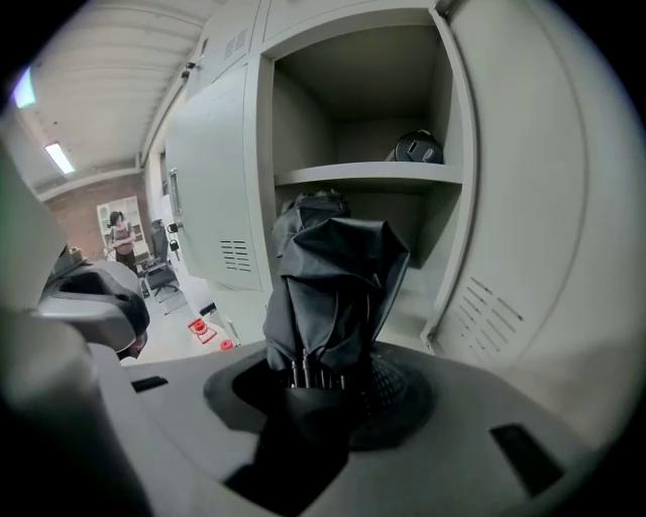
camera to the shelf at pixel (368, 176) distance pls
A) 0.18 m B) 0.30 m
A)
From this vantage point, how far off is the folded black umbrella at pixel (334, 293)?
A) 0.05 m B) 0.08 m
B)
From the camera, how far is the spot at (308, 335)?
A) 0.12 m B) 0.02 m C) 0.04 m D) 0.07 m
D)
